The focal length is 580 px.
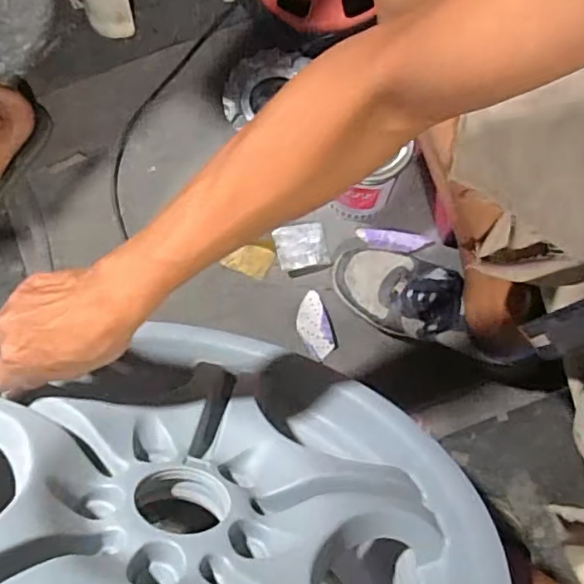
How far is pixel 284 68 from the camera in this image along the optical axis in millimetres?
767

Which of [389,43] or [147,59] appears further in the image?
[147,59]

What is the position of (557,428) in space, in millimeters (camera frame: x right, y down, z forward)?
(322, 165, 700)

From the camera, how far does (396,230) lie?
30.05 inches

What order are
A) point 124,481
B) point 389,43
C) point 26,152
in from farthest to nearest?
point 26,152 → point 124,481 → point 389,43

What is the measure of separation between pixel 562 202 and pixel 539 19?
0.233 m

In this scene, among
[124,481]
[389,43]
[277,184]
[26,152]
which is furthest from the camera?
[26,152]

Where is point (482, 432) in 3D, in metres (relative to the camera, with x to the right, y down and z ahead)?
(0.231, 0.171, 0.702)

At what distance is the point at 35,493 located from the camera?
1.246 ft

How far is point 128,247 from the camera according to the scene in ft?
1.338

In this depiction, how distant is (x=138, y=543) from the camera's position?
0.386m

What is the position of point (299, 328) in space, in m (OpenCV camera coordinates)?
(0.010, 0.047, 0.736)

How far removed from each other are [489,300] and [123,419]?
39.0 centimetres

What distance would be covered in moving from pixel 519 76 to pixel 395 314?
17.16 inches

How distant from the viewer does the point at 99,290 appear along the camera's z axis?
41.2cm

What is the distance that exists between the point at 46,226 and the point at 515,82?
2.124 ft

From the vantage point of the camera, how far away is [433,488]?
0.488 m

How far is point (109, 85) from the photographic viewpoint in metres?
0.821

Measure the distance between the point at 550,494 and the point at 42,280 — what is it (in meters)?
0.604

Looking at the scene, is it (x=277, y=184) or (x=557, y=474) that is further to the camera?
(x=557, y=474)

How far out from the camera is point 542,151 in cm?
45.7

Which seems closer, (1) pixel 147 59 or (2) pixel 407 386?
(2) pixel 407 386

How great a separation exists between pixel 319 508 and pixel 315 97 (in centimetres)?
28.6
